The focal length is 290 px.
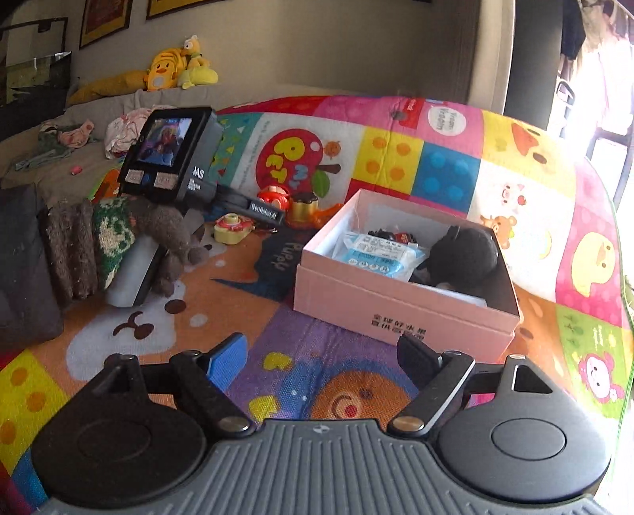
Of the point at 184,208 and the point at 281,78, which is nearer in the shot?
the point at 184,208

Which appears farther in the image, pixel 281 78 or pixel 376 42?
pixel 281 78

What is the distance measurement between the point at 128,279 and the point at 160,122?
0.457 feet

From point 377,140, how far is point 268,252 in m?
0.260

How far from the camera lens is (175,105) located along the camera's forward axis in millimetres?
1118

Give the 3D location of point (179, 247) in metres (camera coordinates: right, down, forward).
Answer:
(-0.113, -0.016, 0.218)

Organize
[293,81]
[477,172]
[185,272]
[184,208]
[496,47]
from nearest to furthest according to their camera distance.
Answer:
[184,208] → [185,272] → [477,172] → [496,47] → [293,81]

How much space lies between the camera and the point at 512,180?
401mm

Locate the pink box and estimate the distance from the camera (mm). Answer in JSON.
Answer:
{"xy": [400, 313], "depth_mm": 236}

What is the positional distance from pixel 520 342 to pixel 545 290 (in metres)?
0.205

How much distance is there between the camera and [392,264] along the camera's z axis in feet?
0.916

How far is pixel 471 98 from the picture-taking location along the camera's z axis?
561 millimetres

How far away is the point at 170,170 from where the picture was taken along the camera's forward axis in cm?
20.1

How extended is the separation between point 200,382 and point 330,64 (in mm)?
1376

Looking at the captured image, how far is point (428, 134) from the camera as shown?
434 mm

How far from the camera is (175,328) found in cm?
24.2

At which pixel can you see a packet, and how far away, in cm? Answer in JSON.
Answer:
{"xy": [380, 253], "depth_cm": 29.2}

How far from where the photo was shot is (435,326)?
22.9 centimetres

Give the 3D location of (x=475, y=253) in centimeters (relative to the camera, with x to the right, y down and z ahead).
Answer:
(16.0, -1.4, 27.6)

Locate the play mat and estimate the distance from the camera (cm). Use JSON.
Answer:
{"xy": [447, 158], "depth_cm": 42.5}
